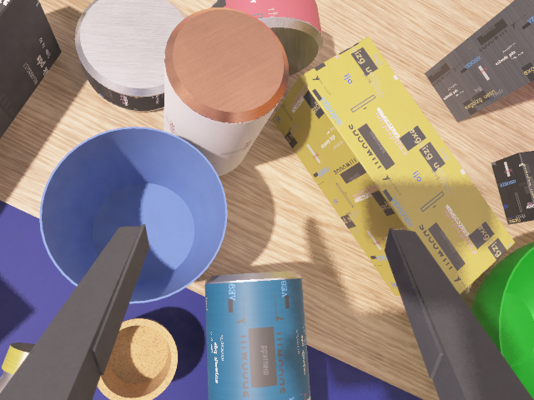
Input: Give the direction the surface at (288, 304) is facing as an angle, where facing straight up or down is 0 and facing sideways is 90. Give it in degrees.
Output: 28
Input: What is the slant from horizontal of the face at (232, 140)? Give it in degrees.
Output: 90
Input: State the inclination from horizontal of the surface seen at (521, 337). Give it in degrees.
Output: 0
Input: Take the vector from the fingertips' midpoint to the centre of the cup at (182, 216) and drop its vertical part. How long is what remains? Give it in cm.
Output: 5
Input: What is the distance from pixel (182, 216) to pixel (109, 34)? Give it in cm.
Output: 14
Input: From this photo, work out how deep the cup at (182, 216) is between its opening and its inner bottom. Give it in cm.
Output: 8
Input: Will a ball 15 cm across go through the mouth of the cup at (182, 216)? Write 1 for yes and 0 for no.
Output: 0
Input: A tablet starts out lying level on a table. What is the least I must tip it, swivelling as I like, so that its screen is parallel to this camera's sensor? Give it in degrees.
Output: 18
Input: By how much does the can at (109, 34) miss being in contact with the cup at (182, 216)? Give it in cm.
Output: 5
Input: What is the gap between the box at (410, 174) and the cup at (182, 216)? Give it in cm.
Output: 9
